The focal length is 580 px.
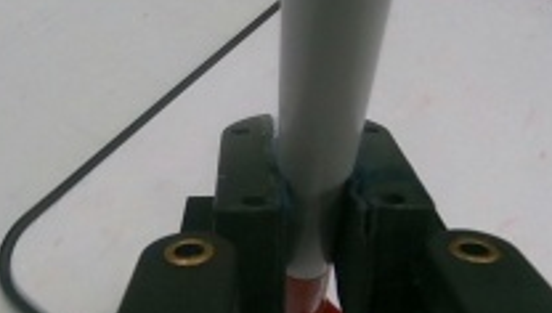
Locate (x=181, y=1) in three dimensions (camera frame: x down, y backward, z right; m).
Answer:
(-0.059, -0.224, -0.036)

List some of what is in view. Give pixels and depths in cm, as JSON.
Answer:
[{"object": "grey marker", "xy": [341, 57], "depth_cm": 7.3}]

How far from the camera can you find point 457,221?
6.10 inches

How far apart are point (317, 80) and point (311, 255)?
0.115 feet

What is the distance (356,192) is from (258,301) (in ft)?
0.074

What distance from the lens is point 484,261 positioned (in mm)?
73

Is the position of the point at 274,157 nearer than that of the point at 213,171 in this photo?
Yes

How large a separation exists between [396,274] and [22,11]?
19.0 cm

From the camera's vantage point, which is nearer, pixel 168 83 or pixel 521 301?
pixel 521 301

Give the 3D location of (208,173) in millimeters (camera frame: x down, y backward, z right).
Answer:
(5, -166, -19)

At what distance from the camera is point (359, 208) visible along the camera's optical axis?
0.279 feet

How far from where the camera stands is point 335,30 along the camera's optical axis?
0.231ft

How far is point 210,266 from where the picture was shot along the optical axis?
0.072m

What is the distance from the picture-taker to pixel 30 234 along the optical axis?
152 millimetres

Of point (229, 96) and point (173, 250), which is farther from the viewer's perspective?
point (229, 96)

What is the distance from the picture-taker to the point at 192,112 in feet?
0.596

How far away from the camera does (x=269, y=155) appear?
0.096 meters

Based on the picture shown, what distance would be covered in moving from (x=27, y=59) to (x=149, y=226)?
0.087 m
